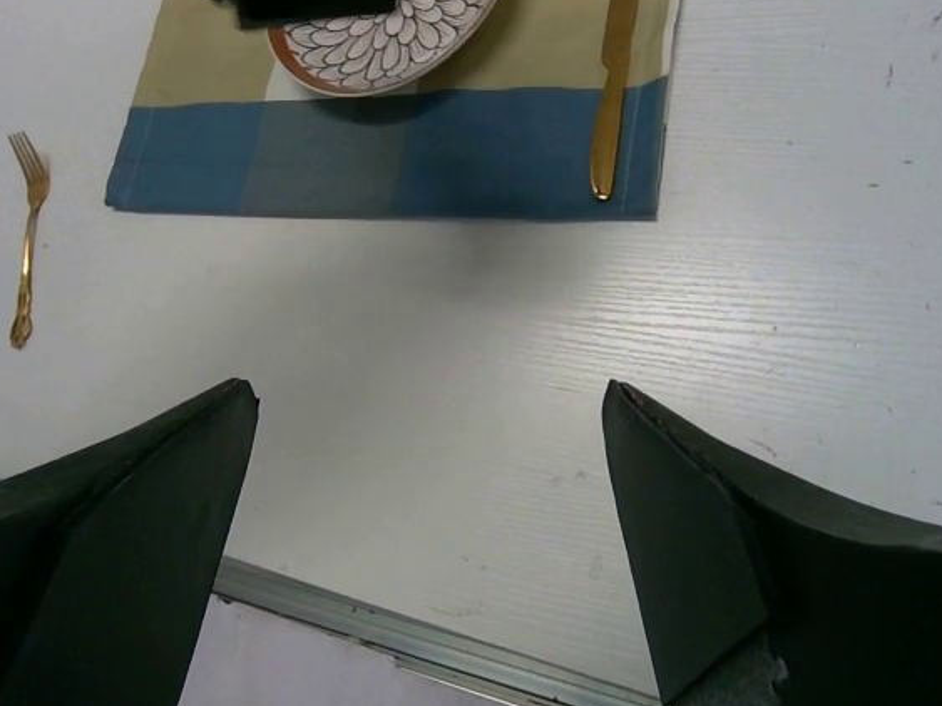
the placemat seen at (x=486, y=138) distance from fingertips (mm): 344
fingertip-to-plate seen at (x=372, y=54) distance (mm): 425
